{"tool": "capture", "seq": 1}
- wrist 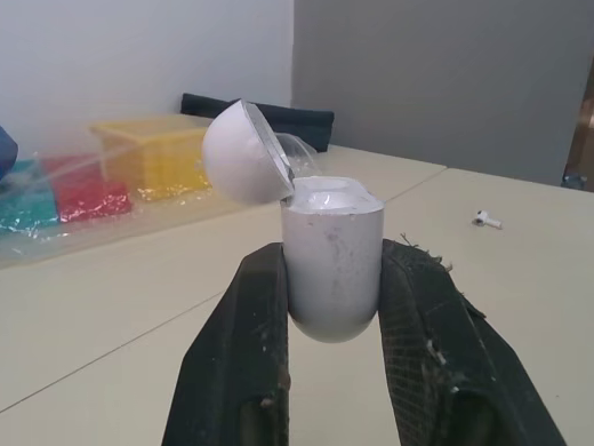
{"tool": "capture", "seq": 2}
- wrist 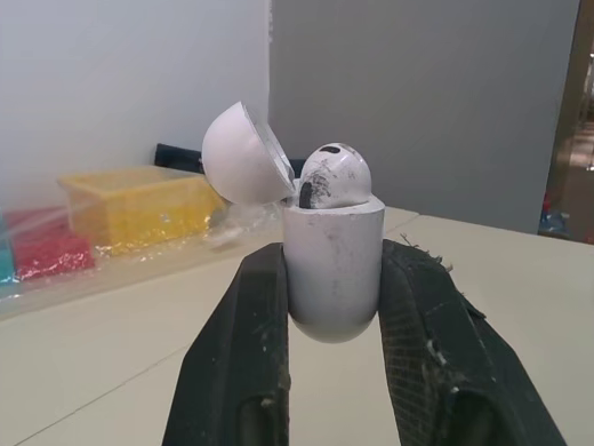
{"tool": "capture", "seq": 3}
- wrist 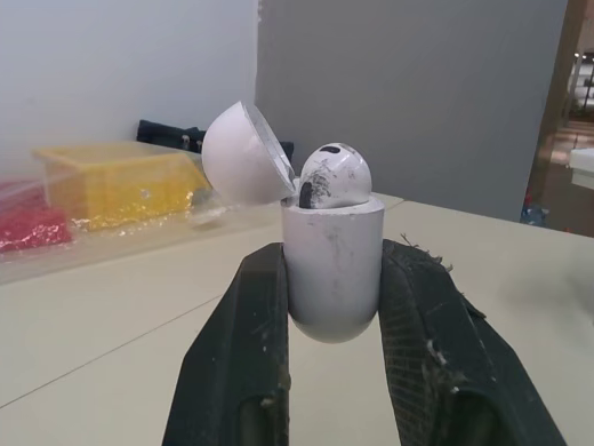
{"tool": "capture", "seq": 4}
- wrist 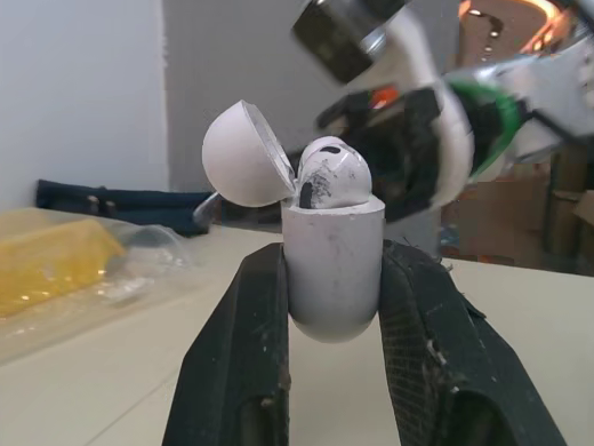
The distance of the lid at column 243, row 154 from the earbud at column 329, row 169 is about 0.017 m.
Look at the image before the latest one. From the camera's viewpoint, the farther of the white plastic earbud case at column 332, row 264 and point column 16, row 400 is point column 16, row 400.
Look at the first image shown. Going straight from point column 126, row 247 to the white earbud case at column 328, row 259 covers 0.362 m.
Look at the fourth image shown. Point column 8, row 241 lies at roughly 0.446 m from the camera.
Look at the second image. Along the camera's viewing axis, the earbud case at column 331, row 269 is 0.082 m out.
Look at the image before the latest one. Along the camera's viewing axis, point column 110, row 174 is 0.507 m out.
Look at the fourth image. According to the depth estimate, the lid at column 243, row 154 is 0.086 m from the camera.
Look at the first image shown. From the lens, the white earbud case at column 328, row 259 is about 0.082 m away.
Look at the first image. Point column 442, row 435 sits 0.061 m from the camera.
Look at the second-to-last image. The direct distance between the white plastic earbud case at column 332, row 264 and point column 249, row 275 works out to 0.015 m.
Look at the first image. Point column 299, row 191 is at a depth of 0.087 m.
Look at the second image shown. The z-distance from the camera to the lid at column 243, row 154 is 0.083 m.
